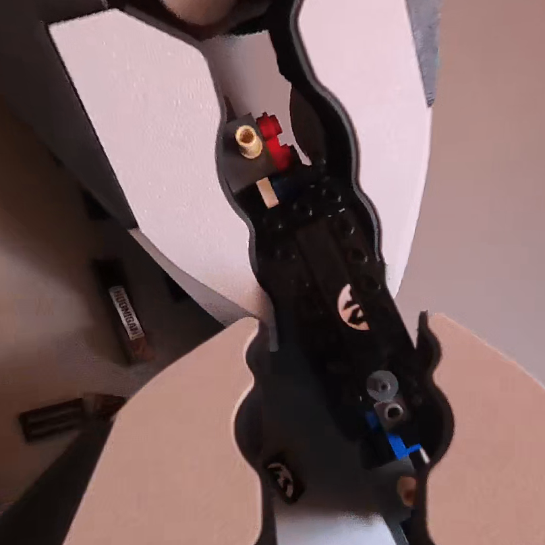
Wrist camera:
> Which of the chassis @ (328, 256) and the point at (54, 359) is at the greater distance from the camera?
point at (54, 359)
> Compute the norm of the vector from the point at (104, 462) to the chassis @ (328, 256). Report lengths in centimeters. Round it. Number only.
7
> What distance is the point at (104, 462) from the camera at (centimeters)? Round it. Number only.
9
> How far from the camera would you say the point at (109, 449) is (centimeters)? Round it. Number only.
9
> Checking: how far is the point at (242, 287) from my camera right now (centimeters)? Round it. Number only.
14
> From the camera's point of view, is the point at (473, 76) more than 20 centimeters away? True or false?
true
